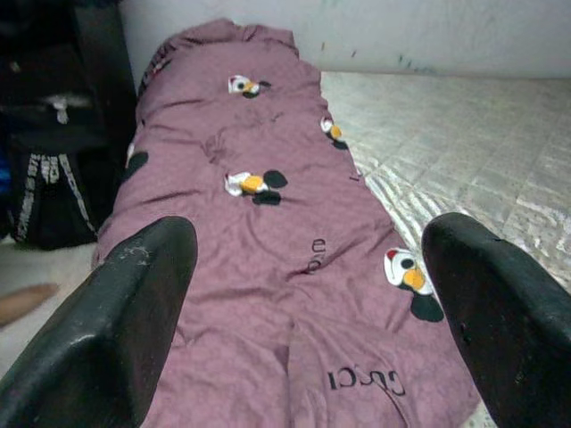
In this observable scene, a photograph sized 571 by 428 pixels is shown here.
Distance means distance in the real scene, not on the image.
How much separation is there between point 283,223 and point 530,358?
1.878 feet

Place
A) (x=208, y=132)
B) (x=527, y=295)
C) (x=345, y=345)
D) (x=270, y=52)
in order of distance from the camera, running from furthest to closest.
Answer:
1. (x=270, y=52)
2. (x=208, y=132)
3. (x=345, y=345)
4. (x=527, y=295)

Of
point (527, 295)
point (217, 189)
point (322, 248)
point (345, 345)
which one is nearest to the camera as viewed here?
point (527, 295)

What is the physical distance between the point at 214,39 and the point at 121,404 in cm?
123.9

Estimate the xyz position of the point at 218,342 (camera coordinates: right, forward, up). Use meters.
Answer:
(-0.084, 0.442, -0.159)

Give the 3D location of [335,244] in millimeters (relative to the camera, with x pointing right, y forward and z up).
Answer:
(77, 587, -52)

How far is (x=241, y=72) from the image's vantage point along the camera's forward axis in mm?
1068

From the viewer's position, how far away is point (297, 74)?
3.642 feet

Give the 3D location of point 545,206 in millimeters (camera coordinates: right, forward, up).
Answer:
(550, 770, 12)

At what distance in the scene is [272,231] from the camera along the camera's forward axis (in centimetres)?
61.3

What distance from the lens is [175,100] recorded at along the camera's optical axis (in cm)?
94.0

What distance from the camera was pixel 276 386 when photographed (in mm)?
401

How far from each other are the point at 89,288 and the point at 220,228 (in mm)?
557

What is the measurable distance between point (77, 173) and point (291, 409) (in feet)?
2.935

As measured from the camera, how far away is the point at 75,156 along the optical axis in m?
0.962

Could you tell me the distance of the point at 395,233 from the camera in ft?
2.102

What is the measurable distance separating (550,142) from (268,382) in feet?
3.441

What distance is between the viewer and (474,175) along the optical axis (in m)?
0.843

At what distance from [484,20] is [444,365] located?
1353 millimetres

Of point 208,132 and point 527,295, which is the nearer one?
point 527,295

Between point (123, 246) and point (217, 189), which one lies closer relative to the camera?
point (123, 246)

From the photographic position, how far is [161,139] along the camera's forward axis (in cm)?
81.9

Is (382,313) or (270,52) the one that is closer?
(382,313)
